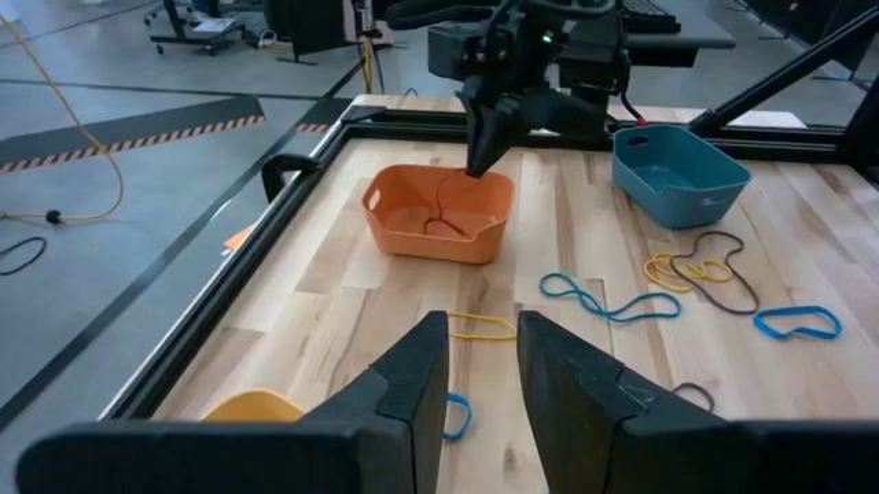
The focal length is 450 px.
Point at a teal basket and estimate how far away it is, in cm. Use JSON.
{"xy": [661, 159], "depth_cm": 60.0}
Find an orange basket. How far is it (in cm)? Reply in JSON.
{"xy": [404, 205], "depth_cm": 53.6}
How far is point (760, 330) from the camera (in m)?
0.395
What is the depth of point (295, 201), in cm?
55.2
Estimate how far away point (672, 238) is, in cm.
49.8
